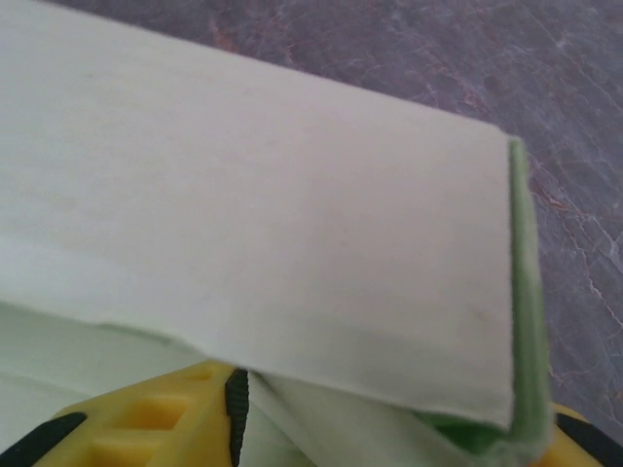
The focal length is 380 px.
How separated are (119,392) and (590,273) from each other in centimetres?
18.3

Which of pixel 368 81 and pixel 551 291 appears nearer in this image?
pixel 551 291

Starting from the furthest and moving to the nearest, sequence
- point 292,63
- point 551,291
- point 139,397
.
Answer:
point 292,63, point 551,291, point 139,397

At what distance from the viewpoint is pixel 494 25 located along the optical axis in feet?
0.775

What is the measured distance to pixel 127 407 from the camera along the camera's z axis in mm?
66

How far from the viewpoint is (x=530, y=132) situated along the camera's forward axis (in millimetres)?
198

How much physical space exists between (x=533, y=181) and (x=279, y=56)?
0.465 feet

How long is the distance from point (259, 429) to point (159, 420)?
54mm

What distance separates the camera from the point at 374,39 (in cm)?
21.4

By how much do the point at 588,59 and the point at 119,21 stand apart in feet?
0.892

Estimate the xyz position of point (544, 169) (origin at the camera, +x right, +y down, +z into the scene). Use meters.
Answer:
(0.114, -0.030, 0.188)

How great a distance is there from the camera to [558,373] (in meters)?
0.142

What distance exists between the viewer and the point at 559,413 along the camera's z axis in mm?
62

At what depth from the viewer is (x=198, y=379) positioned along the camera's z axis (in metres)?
0.077

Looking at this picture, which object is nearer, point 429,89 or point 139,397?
point 139,397

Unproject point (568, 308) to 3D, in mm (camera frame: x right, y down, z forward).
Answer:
(104, 32, 155)

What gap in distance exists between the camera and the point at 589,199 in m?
0.183
